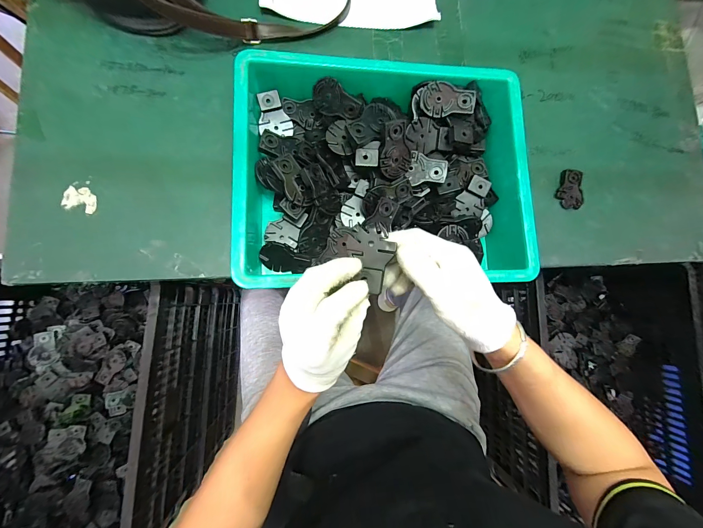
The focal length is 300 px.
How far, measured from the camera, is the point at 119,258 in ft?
1.180

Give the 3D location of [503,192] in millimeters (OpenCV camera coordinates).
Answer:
(195, -92, 381)

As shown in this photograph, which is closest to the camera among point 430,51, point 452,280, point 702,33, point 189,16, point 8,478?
point 452,280

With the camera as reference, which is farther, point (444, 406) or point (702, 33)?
point (702, 33)

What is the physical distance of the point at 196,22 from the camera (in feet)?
1.186

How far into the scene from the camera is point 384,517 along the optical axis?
0.230m

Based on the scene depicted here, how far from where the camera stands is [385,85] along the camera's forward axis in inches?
14.90

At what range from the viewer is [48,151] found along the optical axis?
1.171ft

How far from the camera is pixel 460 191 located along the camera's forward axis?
0.375m

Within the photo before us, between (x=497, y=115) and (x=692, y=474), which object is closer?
(x=497, y=115)

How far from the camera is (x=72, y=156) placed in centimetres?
36.2

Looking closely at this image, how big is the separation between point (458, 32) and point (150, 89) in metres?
0.461

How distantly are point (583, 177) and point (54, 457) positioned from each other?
1021 millimetres

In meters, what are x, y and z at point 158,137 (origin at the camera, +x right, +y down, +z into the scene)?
(-0.252, -0.165, 0.386)

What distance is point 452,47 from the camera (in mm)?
457

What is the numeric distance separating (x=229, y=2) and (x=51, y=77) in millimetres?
241

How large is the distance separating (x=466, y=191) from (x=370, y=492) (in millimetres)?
341

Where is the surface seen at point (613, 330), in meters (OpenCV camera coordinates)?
(0.614, 0.157, 0.694)

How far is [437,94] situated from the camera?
353 millimetres

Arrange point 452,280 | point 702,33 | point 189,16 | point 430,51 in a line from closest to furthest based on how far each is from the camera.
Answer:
point 452,280
point 189,16
point 430,51
point 702,33

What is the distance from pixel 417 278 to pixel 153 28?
45.3cm

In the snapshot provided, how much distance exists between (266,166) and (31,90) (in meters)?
0.309

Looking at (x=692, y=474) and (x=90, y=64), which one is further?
(x=692, y=474)
